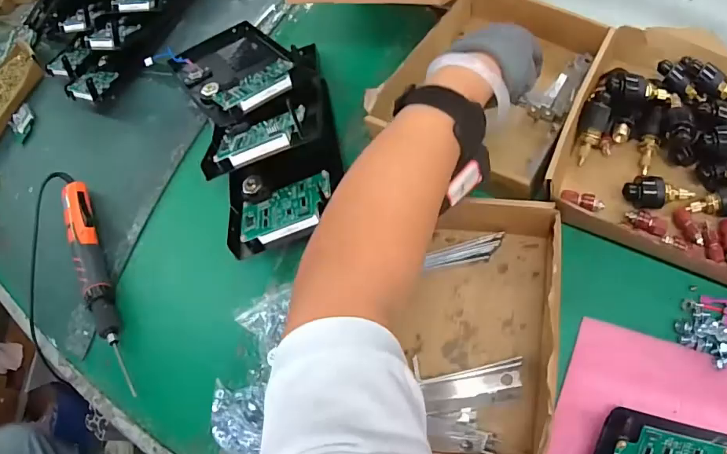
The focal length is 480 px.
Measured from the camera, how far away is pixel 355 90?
21.31 inches

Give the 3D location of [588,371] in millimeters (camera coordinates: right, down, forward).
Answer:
(187, 125, 365)

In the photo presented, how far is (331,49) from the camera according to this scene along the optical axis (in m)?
0.577

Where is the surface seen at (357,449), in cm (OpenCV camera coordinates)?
(-0.6, 9.7, 19.7)

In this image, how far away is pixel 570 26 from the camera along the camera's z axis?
434 millimetres

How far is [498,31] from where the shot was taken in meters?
0.353

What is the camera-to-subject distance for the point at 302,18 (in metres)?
0.614

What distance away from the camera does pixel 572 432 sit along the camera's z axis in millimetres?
351

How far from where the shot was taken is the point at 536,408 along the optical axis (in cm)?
37.2

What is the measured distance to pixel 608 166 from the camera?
0.425 meters

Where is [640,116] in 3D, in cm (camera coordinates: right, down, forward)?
(26.9, -11.2, 41.3)

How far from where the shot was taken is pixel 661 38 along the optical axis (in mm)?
430
